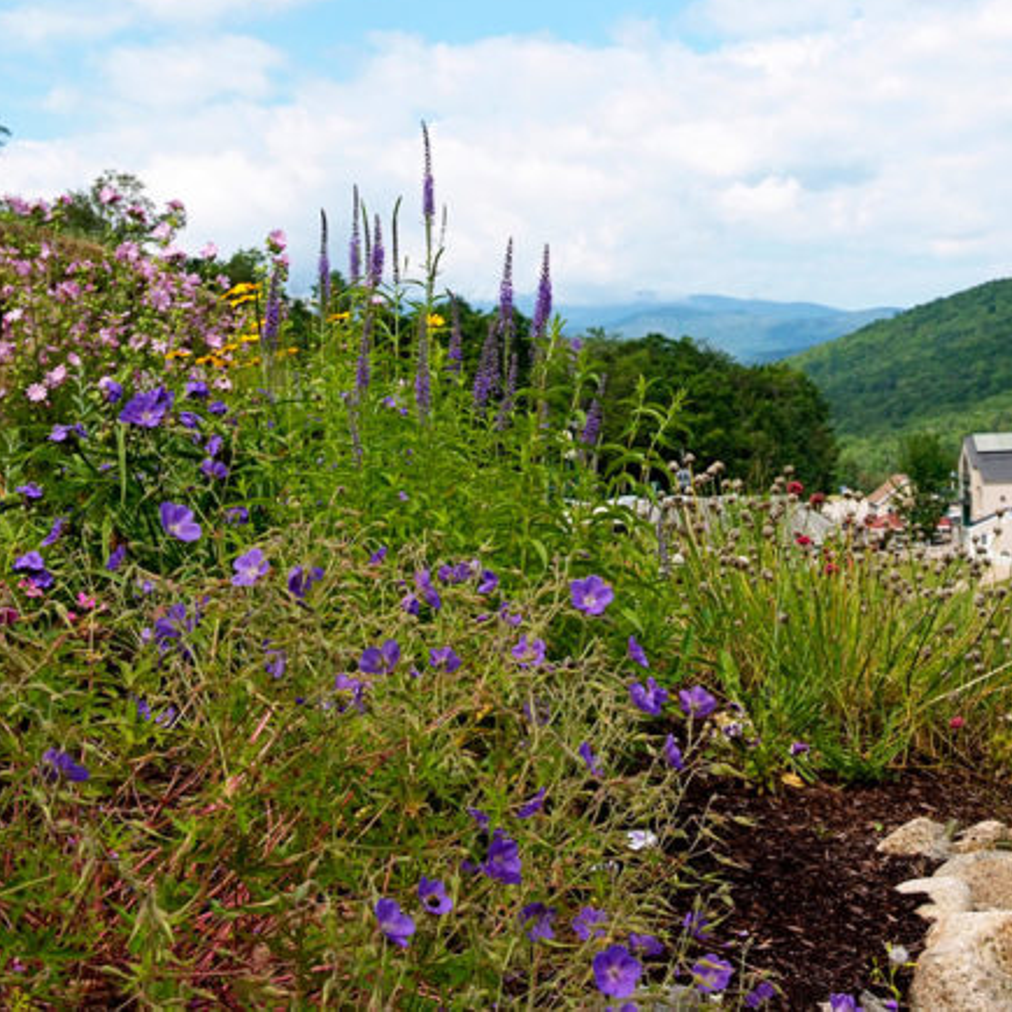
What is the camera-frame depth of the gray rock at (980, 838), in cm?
390.6
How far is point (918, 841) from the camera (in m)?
3.773
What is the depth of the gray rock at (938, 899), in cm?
341.4
